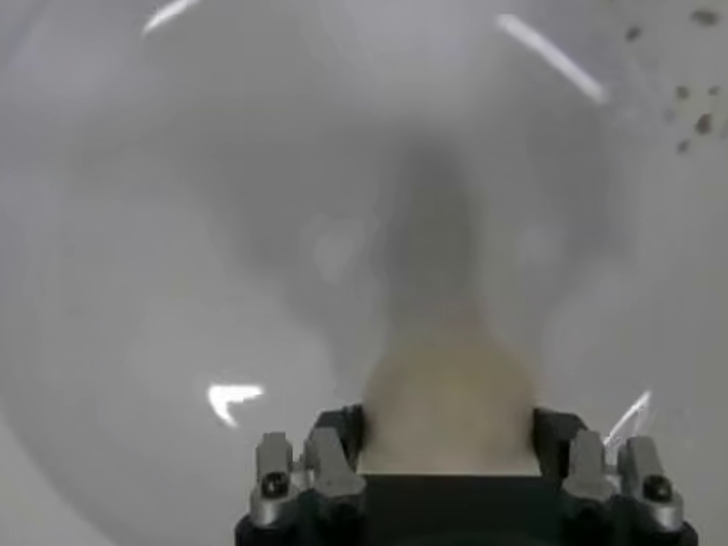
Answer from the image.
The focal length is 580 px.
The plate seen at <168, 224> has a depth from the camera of 271 millimetres.
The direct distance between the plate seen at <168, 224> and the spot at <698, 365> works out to 277 millimetres.
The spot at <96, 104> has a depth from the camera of 261 millimetres.
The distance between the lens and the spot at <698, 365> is 291 millimetres.
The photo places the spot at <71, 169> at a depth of 261 millimetres.
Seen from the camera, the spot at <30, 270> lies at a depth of 258 millimetres.
